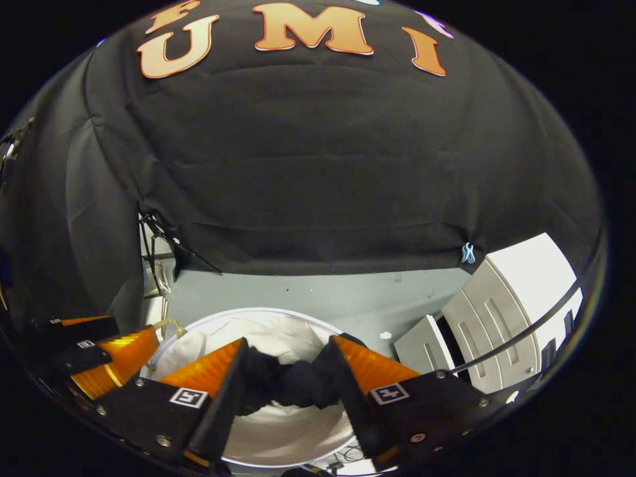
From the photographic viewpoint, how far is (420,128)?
0.61 meters

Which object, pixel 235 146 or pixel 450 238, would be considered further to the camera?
pixel 450 238

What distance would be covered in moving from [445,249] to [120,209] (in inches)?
68.14

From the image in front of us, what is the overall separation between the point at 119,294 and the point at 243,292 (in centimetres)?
68.0

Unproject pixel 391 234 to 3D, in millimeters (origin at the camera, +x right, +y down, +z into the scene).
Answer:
(383, -22, 1046)

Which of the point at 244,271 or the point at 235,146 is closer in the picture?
the point at 235,146

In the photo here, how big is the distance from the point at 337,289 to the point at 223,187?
871 millimetres

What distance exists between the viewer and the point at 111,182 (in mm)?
475

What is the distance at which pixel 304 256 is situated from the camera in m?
1.11

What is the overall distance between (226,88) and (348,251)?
99.9cm

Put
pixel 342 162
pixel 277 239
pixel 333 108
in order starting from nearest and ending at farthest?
pixel 333 108, pixel 342 162, pixel 277 239

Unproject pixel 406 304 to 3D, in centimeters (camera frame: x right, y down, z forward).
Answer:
(53.2, 42.6, 111.4)

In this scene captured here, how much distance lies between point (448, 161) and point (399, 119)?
12.45 inches

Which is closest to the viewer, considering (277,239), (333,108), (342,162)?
(333,108)

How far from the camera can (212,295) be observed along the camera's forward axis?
3.319 feet

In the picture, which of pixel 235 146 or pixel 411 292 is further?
pixel 411 292

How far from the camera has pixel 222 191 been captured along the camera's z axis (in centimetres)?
71.5

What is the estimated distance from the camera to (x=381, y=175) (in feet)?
2.51

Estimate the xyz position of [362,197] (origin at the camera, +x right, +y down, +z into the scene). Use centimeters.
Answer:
(18.6, -19.0, 83.7)

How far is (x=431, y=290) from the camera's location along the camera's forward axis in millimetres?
1194

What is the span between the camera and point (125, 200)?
569mm

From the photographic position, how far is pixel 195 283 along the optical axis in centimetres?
104.4

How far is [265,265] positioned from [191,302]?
48.3 cm
